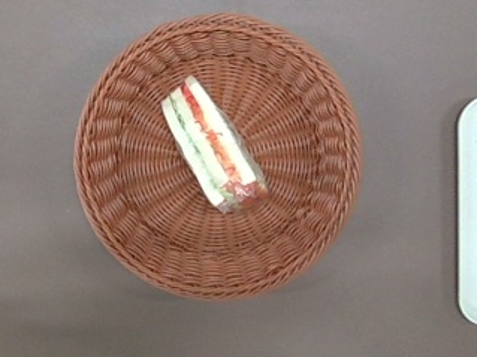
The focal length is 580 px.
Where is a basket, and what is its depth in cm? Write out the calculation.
Location: (283, 97)
Edge pixels: (75, 156), (361, 156)
Size in pixels = 361 - 75 = 286 px
Physical size ~ 29.2 cm
Distance from the camera = focal length * physical size / size in pixels = 580 * 29.2 / 286 = 59.2 cm
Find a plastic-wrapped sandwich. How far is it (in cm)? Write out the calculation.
Location: (229, 177)
Edge pixels: (187, 161), (235, 131)
Size in pixels = sqrt((235 - 187)**2 + (161 - 131)**2) = 57 px
Physical size ~ 5.4 cm
Distance from the camera = focal length * physical size / size in pixels = 580 * 5.4 / 57 = 54.9 cm
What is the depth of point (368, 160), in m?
0.648
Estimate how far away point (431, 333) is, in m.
0.681
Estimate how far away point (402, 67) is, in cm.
63.1
